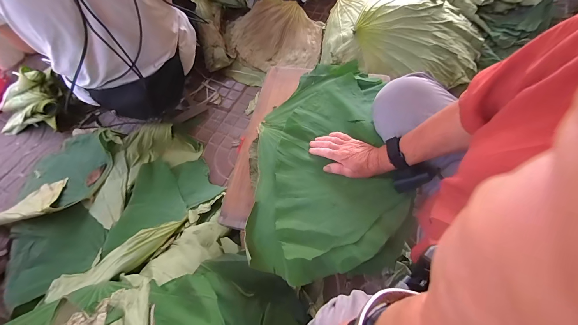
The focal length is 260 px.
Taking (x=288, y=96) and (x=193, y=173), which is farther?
(x=193, y=173)

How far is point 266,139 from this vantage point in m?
0.575

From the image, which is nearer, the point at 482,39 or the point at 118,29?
the point at 118,29

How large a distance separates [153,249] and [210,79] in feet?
2.418

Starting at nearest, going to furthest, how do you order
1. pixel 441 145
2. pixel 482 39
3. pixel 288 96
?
pixel 441 145
pixel 288 96
pixel 482 39

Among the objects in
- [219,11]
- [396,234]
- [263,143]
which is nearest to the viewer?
[396,234]

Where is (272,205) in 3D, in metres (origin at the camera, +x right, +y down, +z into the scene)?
(-0.033, 0.083, 0.499)

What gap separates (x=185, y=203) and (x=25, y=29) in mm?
509

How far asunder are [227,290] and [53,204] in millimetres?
640

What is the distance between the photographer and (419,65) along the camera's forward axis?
0.860 meters

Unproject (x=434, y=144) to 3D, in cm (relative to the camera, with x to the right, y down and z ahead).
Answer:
(23.4, -2.8, 41.3)

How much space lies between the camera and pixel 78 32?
0.554 meters

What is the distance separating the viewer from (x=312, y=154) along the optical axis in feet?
1.828

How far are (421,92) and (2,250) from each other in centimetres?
120.3

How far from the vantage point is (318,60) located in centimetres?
101.7

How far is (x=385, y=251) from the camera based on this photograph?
0.460 metres

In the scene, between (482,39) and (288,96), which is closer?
(288,96)

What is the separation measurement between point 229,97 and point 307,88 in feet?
1.643

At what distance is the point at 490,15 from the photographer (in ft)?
3.559

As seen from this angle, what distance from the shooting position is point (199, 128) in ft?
3.194

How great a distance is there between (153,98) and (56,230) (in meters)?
0.474

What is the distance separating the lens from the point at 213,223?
0.670 m

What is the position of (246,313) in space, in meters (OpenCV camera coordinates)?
(-0.081, 0.284, 0.486)
